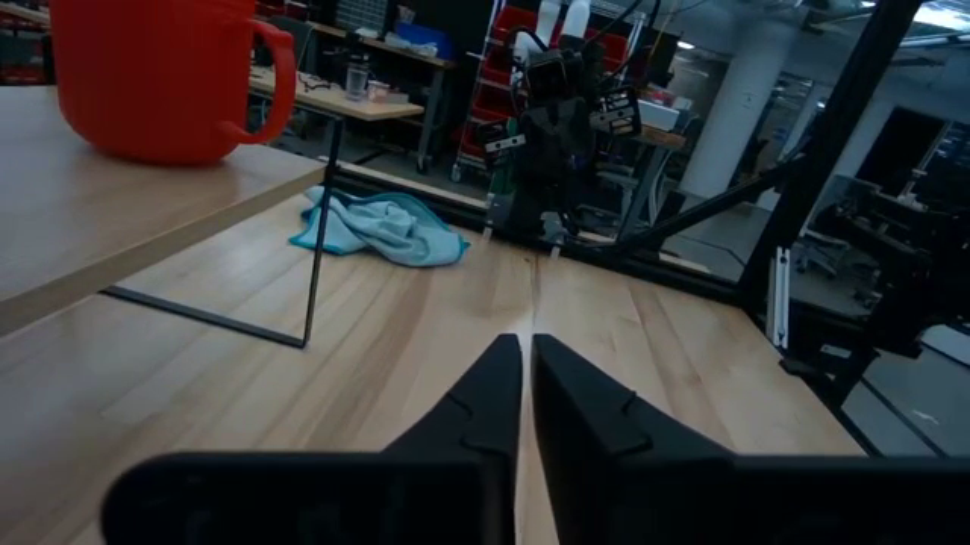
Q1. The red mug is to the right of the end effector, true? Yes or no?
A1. no

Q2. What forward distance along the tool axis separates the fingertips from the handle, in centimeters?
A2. 16.0

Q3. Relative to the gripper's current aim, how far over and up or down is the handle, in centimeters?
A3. 11.1 left and 8.3 up

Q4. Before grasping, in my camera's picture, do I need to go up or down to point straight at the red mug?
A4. up

